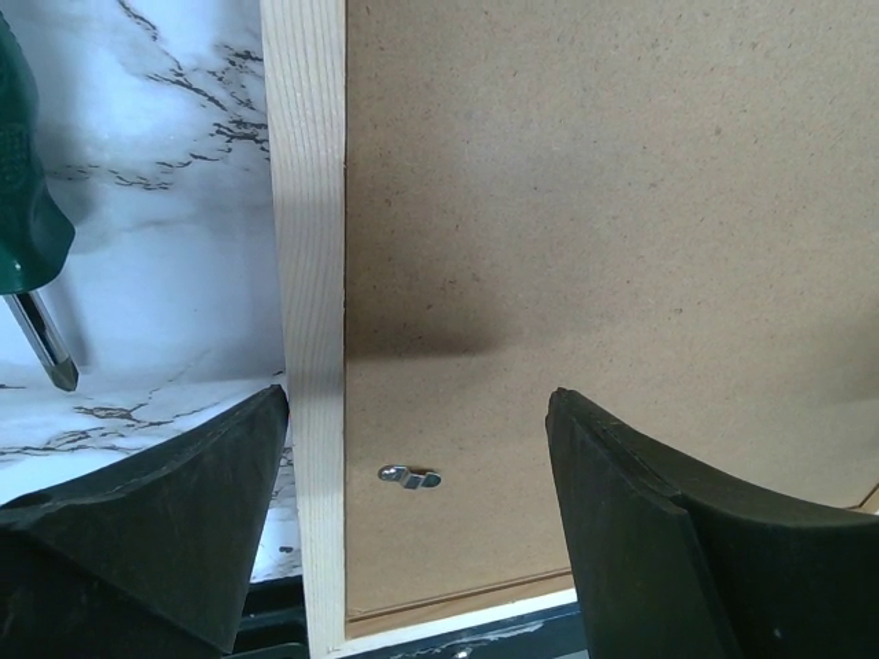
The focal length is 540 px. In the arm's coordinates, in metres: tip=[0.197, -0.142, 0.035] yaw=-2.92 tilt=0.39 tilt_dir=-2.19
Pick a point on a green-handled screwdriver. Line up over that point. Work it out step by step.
Green-handled screwdriver: pixel (35, 227)
Where the gripper would land: (403, 360)
Gap right in the image ≈ -0.073 m
Gap up in the image ≈ 0.059 m
Image right, in the arm's axes = (cos(yaw), sin(yaw)) = (cos(-2.92), sin(-2.92)) = (-0.976, -0.220)
Image up, in the arm's axes = (-sin(yaw), cos(yaw)) = (0.220, -0.976)
Move = gap right × image right + gap up × image up = -0.073 × (-0.976, -0.220) + 0.059 × (0.220, -0.976) = (0.084, -0.042) m
New position = tip + move = (0.197, -0.142) + (0.084, -0.042) = (0.281, -0.184) m
Distance to move = √(0.084² + (-0.042)²) = 0.094 m
Already lined up (within 0.02 m)? 0.094 ≥ 0.02, so no
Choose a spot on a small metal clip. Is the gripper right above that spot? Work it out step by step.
Small metal clip: pixel (414, 479)
Where the gripper would land: (403, 360)
Gap right in the image ≈ 0.002 m
Gap up in the image ≈ -0.056 m
Image right, in the arm's axes = (cos(yaw), sin(yaw)) = (cos(-2.92), sin(-2.92)) = (-0.976, -0.220)
Image up, in the arm's axes = (-sin(yaw), cos(yaw)) = (0.220, -0.976)
Move = gap right × image right + gap up × image up = 0.002 × (-0.976, -0.220) + (-0.056) × (0.220, -0.976) = (-0.014, 0.054) m
New position = tip + move = (0.197, -0.142) + (-0.014, 0.054) = (0.183, -0.088) m
Distance to move = √((-0.014)² + 0.054²) = 0.056 m
Lined up (within 0.02 m)? 0.056 ≥ 0.02, so no
